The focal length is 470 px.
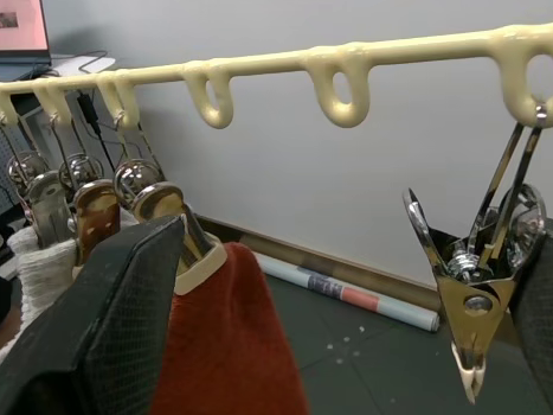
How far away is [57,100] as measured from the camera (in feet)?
0.493

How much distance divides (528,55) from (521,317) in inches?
1.90

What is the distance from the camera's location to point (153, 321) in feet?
0.277

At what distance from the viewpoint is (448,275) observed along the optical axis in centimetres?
9.3

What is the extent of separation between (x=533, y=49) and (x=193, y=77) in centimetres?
7.8

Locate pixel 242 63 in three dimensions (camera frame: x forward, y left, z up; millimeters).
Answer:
(109, 8, 34)

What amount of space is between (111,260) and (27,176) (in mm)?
102

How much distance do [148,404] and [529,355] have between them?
6.9cm

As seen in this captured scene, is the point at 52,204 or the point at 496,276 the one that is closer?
the point at 496,276

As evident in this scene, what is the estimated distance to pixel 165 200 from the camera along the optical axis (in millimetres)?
150

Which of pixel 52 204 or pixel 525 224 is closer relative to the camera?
pixel 525 224

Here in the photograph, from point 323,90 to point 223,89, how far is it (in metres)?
0.031

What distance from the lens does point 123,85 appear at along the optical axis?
13.3 centimetres

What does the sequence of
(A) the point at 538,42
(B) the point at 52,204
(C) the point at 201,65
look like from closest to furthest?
(A) the point at 538,42, (C) the point at 201,65, (B) the point at 52,204

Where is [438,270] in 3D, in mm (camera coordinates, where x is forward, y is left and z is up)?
(95, -33, -13)

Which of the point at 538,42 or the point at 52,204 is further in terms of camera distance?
the point at 52,204

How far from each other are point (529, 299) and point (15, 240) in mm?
154

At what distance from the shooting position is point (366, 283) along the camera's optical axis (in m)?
1.191

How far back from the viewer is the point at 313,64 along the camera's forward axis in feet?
0.321

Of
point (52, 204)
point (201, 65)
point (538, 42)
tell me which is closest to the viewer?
point (538, 42)

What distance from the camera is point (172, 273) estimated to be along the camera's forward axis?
0.097 meters

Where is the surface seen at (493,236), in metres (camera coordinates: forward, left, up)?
(0.092, -0.044, -0.006)

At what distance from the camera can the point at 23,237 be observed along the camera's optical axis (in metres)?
0.160
